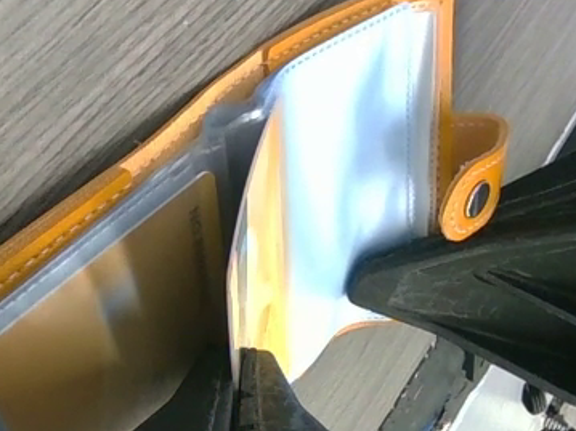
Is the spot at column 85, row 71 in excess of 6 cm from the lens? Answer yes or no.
yes
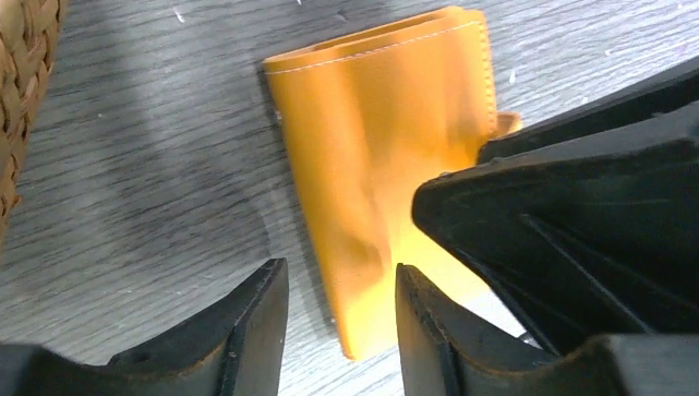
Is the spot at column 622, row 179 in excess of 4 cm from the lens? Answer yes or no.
yes
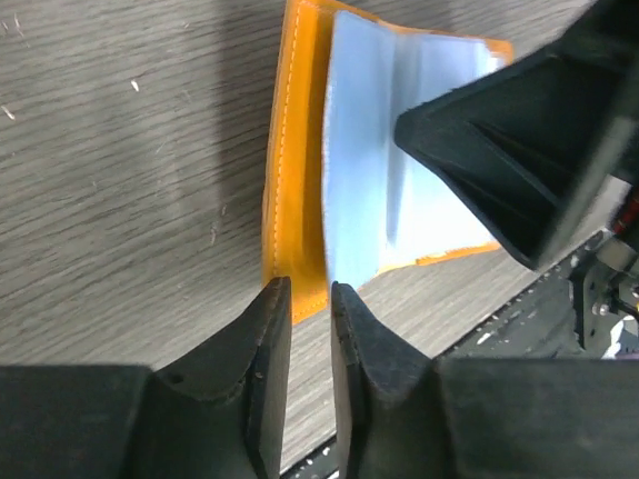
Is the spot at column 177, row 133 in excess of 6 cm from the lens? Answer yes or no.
yes
